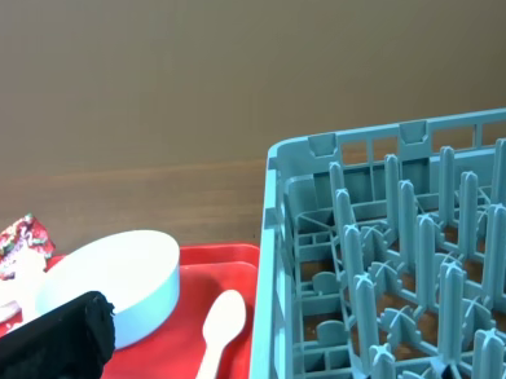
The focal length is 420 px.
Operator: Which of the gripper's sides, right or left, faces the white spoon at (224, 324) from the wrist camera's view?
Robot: left
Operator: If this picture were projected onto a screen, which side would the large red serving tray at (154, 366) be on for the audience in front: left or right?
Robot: left
